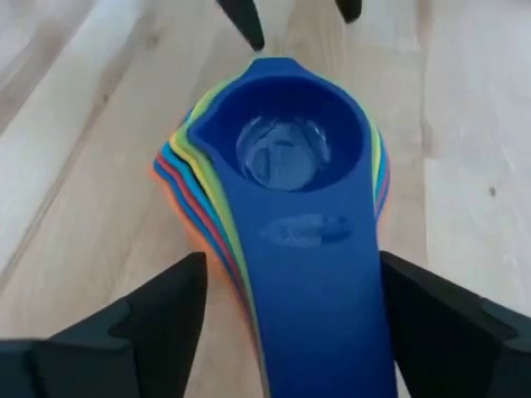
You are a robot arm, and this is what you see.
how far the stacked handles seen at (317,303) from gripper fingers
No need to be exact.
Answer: 1 inch.
